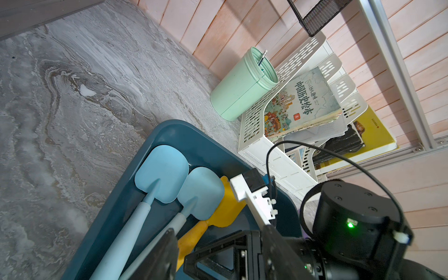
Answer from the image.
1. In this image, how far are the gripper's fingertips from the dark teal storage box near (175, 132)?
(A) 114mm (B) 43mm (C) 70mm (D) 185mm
D
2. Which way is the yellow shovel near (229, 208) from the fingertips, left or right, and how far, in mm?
right: 16mm
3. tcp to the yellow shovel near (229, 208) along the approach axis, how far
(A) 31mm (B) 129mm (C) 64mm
B
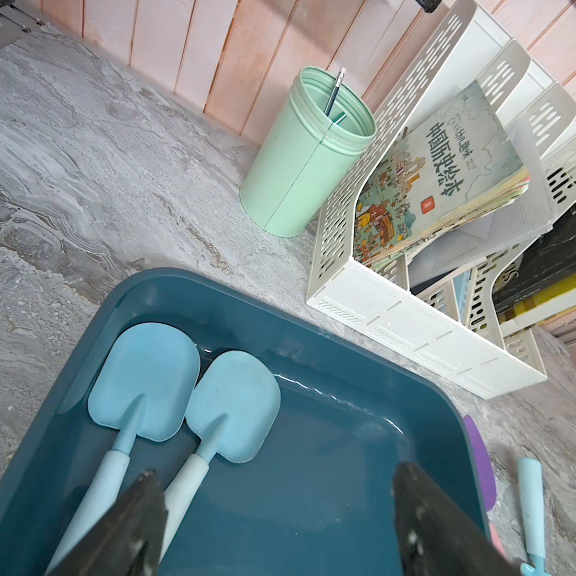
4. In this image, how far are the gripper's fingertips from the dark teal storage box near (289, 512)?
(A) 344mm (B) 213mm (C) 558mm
B
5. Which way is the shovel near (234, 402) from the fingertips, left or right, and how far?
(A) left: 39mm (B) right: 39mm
A
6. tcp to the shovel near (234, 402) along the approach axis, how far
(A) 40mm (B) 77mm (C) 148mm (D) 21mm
C
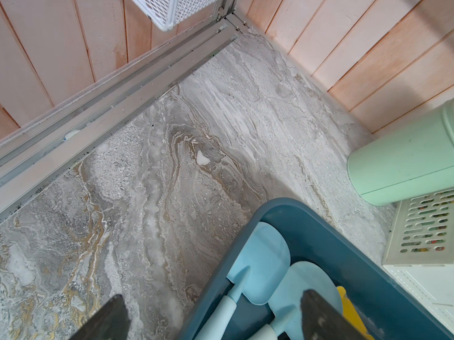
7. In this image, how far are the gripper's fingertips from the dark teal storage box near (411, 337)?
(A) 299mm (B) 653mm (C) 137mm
A
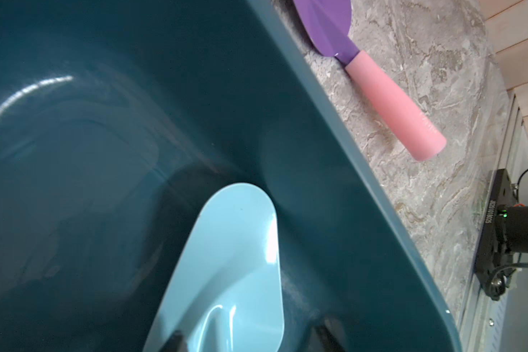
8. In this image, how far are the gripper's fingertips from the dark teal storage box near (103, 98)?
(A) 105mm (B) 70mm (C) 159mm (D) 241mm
A
